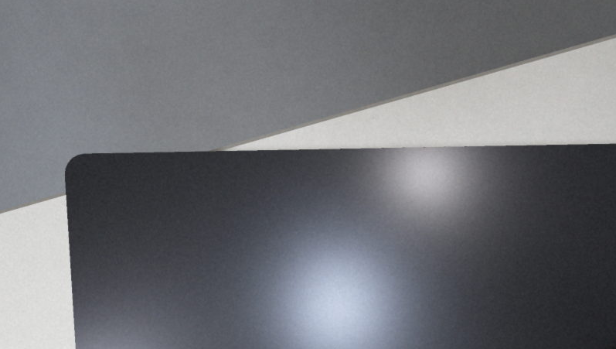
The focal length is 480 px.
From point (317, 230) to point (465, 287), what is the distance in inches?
3.55

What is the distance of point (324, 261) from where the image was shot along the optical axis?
279 millimetres

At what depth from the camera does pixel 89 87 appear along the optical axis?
3.844 feet

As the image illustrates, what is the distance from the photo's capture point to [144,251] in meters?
0.287

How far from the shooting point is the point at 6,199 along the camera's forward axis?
3.979ft

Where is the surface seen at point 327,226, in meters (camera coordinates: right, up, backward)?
(0.011, -0.030, -0.277)

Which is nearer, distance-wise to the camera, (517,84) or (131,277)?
(517,84)

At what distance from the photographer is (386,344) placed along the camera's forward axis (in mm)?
281

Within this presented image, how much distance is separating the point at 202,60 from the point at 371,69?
0.398 m

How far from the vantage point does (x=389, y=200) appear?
273mm

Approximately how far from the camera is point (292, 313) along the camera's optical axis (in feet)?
0.929

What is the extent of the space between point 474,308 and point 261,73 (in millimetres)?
939

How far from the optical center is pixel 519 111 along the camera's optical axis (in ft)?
0.866

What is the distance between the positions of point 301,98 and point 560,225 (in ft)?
2.969

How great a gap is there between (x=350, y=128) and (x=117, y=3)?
1.065 meters

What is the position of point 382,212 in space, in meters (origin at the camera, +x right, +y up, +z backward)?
(0.042, -0.021, -0.274)

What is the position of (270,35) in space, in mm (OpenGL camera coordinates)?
(-88, 323, -1127)

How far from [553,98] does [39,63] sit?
4.014 feet

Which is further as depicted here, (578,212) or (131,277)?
(131,277)

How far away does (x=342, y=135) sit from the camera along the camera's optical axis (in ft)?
0.895
